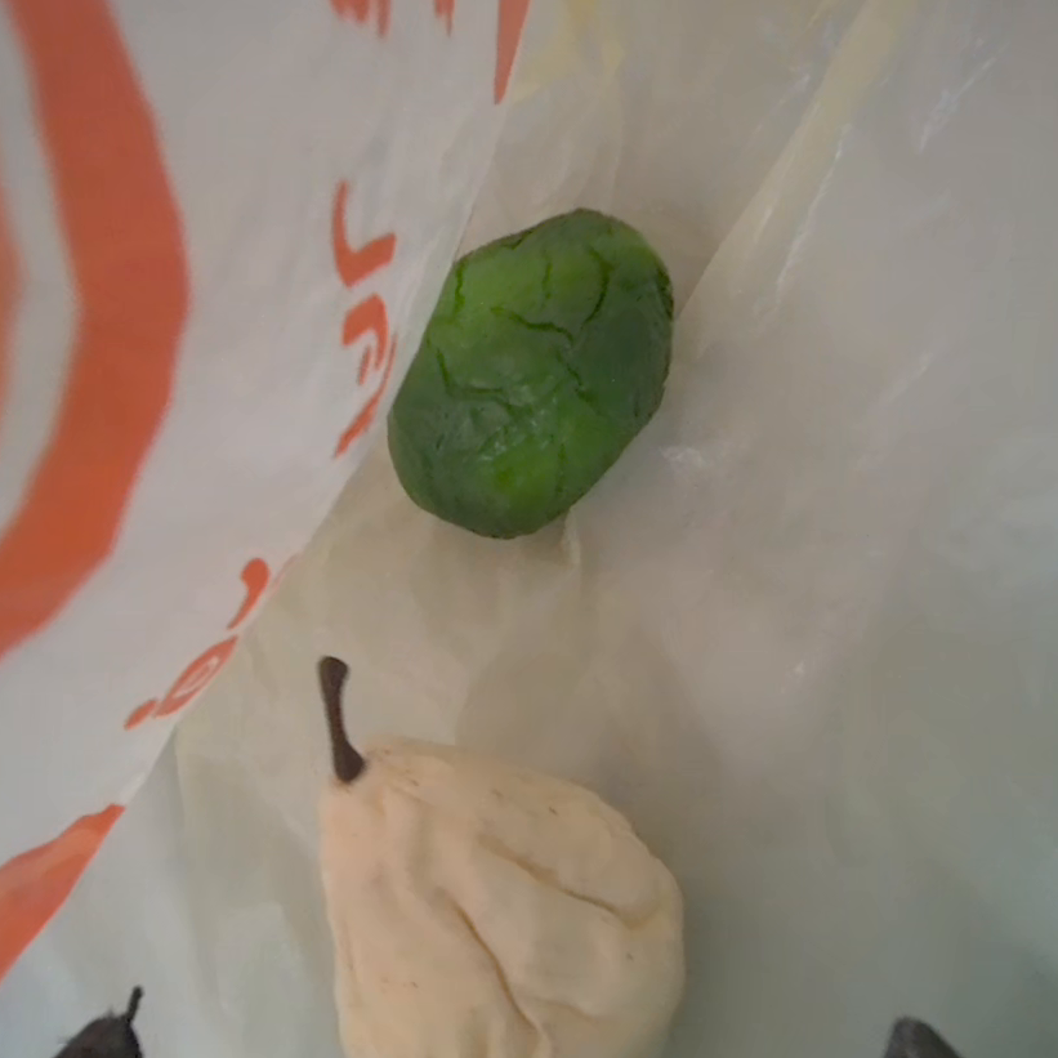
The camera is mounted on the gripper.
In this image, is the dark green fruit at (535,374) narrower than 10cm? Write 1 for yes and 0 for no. 1
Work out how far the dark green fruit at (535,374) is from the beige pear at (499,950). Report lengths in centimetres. Roughly 11.7cm.
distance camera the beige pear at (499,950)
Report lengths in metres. 0.180m from the camera.
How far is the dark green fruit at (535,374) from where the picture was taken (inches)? 7.9in from the camera.
